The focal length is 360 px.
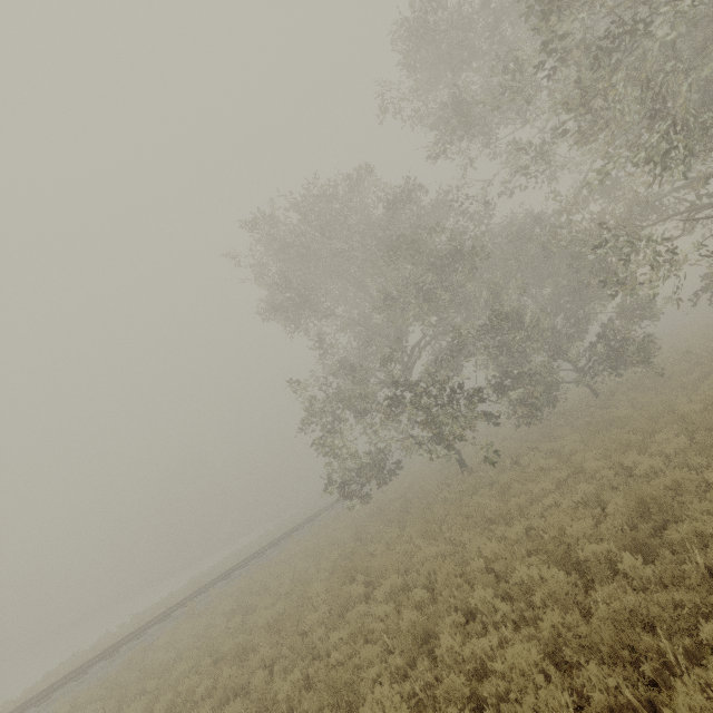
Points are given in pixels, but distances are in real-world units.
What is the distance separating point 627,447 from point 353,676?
8988 millimetres

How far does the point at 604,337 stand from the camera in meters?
15.9

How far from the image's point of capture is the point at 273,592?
14195 mm

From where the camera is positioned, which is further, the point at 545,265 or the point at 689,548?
the point at 545,265

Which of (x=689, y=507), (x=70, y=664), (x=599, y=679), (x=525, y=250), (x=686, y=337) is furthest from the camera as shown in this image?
(x=686, y=337)

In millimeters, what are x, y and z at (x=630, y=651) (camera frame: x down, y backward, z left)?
(3781, -4574, -3509)

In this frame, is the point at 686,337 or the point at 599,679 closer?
the point at 599,679

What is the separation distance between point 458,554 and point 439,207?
15337mm

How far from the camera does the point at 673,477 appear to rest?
24.1 ft

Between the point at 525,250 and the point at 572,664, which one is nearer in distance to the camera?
the point at 572,664

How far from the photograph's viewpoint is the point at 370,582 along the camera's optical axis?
11.1 metres

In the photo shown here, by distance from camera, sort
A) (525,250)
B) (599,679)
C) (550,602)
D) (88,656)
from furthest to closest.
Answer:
1. (88,656)
2. (525,250)
3. (550,602)
4. (599,679)

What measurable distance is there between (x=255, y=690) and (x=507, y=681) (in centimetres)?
570

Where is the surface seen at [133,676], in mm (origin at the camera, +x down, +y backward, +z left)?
(11237, -12508, 7837)

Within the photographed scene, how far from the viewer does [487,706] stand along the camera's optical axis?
4.70 meters

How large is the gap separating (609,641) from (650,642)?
0.51 m

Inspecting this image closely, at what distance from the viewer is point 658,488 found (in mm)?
7555

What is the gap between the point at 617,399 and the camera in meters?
17.0

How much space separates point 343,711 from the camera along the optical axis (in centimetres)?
559

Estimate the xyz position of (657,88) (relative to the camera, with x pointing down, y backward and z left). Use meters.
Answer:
(-5.91, -7.86, -6.64)

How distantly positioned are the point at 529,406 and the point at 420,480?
8.20 m

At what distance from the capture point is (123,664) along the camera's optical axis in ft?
48.0
